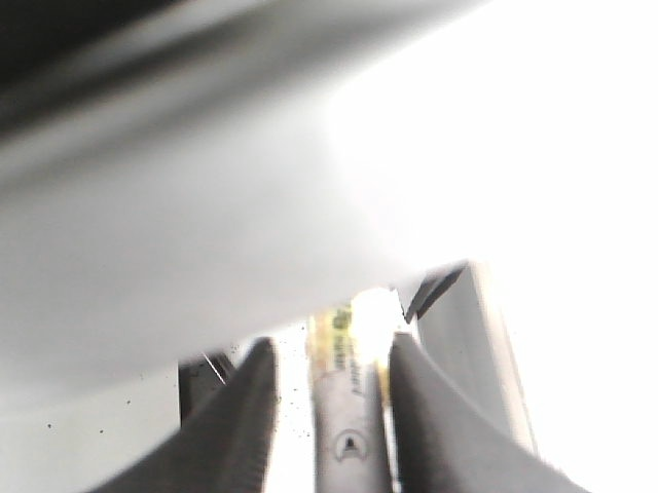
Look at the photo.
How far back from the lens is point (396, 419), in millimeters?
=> Somewhere near 98 millimeters.
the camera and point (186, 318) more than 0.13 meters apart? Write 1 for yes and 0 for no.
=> 0
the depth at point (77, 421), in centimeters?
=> I'd say 62.4 centimeters.
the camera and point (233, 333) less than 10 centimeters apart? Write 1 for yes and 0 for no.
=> 1
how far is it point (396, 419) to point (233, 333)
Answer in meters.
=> The distance is about 0.037 meters.
